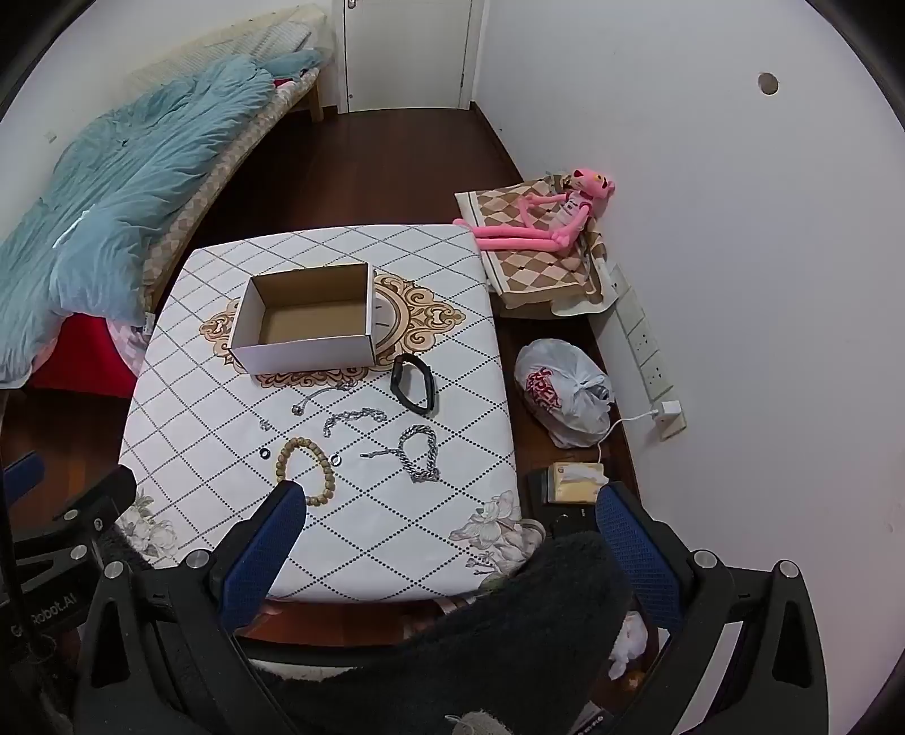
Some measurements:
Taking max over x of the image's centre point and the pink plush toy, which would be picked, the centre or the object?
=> the object
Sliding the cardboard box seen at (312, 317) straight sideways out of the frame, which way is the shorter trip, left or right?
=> left
